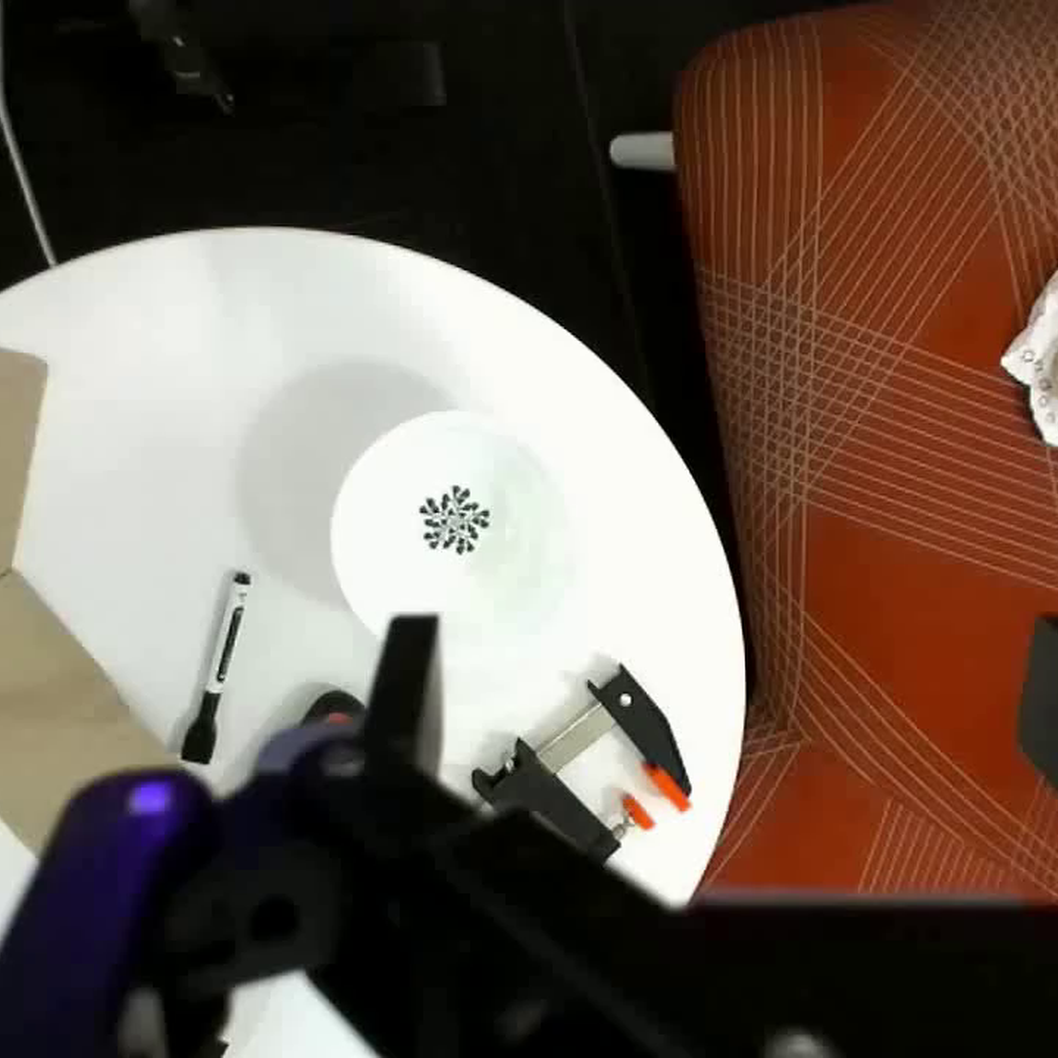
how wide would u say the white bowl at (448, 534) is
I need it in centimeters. About 14.7 cm.
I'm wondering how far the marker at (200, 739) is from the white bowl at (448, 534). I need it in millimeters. About 200 mm.
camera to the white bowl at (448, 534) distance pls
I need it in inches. About 26.8 in.
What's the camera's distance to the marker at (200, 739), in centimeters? About 66.9 cm.
